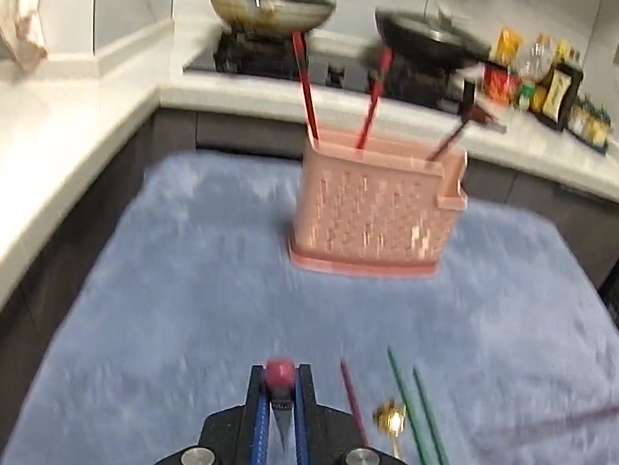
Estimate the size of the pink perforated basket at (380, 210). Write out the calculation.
True span ~ 15.7 cm
Edges: (369, 275), (390, 139)
Span in the image = sqrt((390 - 369)**2 + (275 - 139)**2) = 138 px
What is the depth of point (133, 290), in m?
0.412
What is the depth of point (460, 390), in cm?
37.0
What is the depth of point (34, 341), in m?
0.432
